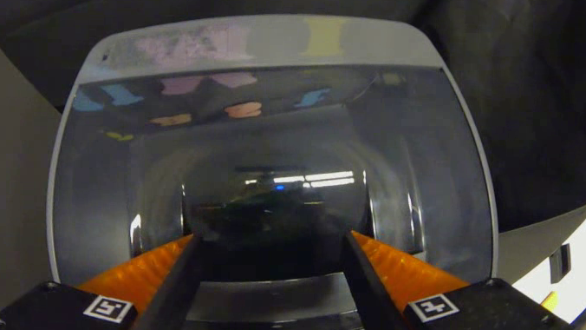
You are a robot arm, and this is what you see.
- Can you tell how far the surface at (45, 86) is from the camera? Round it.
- 55 centimetres
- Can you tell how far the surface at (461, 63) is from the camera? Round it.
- 62 centimetres
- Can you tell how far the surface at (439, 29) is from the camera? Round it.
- 62 centimetres
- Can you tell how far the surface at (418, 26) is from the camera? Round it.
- 68 centimetres
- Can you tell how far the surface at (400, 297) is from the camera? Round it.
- 10 centimetres
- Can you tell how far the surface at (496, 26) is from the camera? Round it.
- 46 centimetres
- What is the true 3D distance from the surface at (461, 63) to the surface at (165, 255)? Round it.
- 79 centimetres
